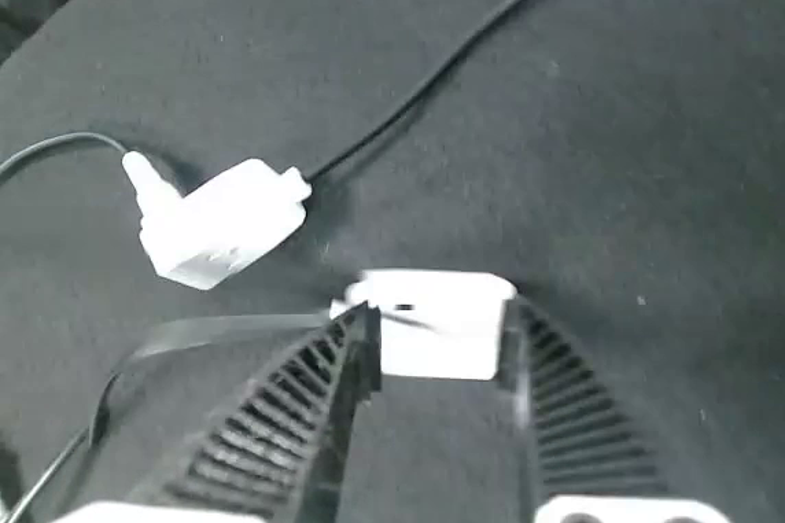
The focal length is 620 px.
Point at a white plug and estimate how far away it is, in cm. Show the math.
Location: (202, 235)
Opposite edges: (142, 219), (297, 228)
Size in the image = sqrt((297 - 142)^2 + (228 - 219)^2) = 155 px
Actual size ≈ 5.3 cm
Depth = focal length * actual size / size in the image = 620 * 5.3 / 155 = 21.2 cm
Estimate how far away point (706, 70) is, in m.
0.185
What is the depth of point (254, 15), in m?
0.242
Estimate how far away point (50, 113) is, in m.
0.271
